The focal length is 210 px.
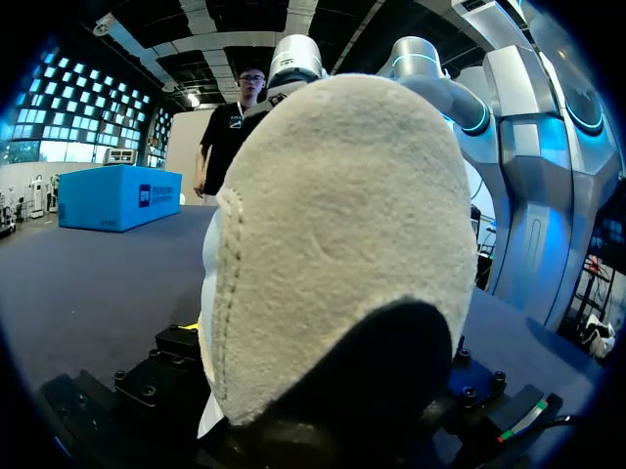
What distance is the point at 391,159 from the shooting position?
4.6 cm

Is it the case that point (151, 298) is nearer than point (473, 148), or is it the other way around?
point (151, 298)

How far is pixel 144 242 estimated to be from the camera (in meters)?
0.27

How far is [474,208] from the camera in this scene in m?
2.06

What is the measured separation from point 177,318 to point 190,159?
271.0cm

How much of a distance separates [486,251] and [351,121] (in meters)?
2.75

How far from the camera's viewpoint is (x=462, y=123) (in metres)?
0.39

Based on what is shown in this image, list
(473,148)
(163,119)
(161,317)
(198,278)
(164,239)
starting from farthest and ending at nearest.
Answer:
(163,119)
(473,148)
(164,239)
(198,278)
(161,317)

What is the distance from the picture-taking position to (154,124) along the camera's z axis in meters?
3.92

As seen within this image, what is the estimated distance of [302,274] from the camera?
1.64 inches

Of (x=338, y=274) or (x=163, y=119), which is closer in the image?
(x=338, y=274)

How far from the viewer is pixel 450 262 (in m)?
0.05

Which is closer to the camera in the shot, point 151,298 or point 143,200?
point 151,298

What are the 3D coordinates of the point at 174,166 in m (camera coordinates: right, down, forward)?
(-1.790, -0.953, 2.158)

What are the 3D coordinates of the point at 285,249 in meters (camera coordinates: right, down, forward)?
(-0.005, 0.002, 0.043)

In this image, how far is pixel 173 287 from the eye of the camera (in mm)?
166

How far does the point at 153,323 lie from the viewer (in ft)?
0.36

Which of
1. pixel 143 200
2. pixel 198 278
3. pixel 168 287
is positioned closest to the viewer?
pixel 168 287

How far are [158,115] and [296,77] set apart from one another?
259.83 inches

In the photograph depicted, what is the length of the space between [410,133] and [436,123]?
0.045 feet

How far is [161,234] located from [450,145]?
442mm

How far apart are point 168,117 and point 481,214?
7270 mm

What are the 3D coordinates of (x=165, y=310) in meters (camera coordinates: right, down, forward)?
(-0.118, 0.058, 0.130)
